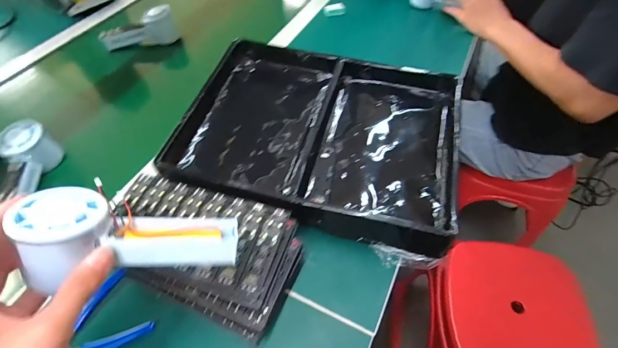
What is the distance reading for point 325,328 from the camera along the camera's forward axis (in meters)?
0.35

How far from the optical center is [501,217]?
3.745 ft

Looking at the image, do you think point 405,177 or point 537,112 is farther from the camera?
point 537,112

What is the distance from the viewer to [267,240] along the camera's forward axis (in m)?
0.34

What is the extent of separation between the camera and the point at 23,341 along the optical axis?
0.18 metres

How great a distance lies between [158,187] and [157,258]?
6.33 inches

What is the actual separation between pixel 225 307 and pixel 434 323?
0.51 m

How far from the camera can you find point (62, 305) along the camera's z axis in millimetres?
200

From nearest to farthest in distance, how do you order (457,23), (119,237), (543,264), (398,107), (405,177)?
(119,237)
(405,177)
(398,107)
(543,264)
(457,23)

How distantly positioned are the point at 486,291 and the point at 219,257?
62.4 cm

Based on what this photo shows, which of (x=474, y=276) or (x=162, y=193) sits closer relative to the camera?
(x=162, y=193)

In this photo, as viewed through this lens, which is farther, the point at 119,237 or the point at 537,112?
the point at 537,112

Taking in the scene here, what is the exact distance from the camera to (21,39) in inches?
29.19

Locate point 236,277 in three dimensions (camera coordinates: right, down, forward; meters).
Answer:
(-0.072, 0.103, 0.320)

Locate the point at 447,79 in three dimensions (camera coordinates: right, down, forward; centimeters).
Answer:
(20.7, -14.1, 48.1)

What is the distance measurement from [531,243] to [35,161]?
52.94 inches

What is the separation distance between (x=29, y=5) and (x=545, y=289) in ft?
4.39

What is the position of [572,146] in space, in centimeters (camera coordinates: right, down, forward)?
(64.2, -6.6, 78.5)

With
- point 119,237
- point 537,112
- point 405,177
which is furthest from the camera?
point 537,112

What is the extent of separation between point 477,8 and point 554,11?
0.15 metres

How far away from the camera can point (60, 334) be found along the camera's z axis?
194 millimetres

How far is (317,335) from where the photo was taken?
34.6cm

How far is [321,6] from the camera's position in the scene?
0.77 meters
